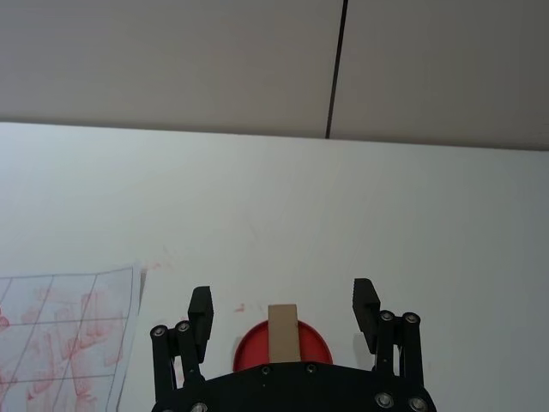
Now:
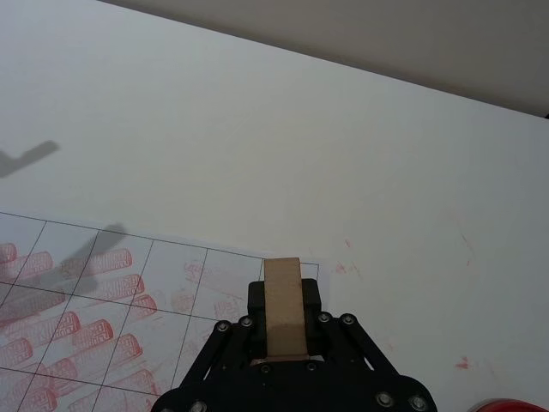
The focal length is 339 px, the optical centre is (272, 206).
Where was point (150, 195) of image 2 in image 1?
[9, 248]
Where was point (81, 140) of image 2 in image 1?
out of view
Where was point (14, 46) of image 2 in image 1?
out of view
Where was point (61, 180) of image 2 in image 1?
out of view
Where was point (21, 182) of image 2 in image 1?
out of view
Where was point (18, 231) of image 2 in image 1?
out of view
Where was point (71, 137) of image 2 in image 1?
out of view
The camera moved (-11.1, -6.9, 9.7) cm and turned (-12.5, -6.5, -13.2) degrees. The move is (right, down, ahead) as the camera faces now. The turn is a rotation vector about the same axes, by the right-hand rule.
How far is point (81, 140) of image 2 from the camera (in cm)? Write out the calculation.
In image 1: out of view, so can't triangulate
Depth by eye ≈ 21.4 cm
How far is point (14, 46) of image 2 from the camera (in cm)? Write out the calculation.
In image 1: out of view, so can't triangulate
Depth by eye ≈ 23.9 cm
